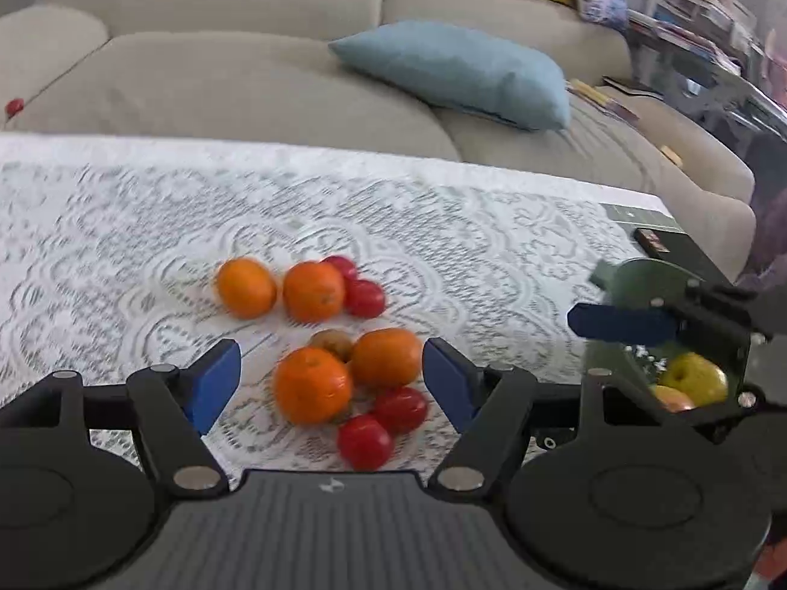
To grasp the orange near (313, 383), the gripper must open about 4.4 cm.
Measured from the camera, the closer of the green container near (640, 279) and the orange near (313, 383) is the orange.
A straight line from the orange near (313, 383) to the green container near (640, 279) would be 28.6 cm long.
